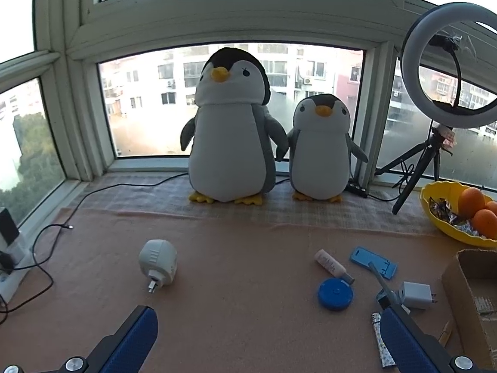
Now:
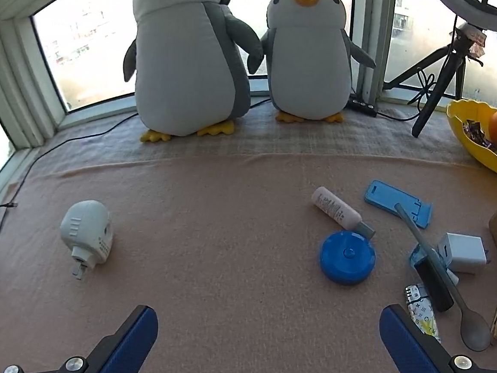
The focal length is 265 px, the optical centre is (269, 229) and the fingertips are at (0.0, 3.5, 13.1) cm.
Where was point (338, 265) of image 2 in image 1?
[329, 298]
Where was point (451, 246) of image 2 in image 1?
[405, 290]
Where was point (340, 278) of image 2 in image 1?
[330, 306]
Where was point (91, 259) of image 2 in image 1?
[163, 280]
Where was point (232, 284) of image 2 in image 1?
[260, 305]
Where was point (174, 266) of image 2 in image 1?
[222, 292]
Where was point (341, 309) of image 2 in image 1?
[330, 325]
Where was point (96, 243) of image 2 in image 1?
[169, 269]
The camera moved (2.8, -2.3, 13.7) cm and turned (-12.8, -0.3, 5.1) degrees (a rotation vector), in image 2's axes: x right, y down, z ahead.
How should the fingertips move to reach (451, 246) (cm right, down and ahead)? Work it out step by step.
In image 1: (405, 290)
Lens distortion: too large to triangulate
Estimated depth: about 20.6 cm
Right of the camera: about 17.1 cm
Down from the camera: about 1.6 cm
Offset = (right, down, depth) - fingertips = (17.1, 1.6, 20.6) - (0.0, 3.5, 13.1) = (17.1, -1.9, 7.5) cm
Between the fingers? no
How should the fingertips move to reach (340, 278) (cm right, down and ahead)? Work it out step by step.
In image 1: (330, 306)
Lens distortion: too large to triangulate
Estimated depth: about 20.9 cm
Right of the camera: about 5.8 cm
Down from the camera: about 4.0 cm
Offset = (right, down, depth) - fingertips = (5.8, 4.0, 20.9) - (0.0, 3.5, 13.1) = (5.8, 0.5, 7.8) cm
Between the fingers? no
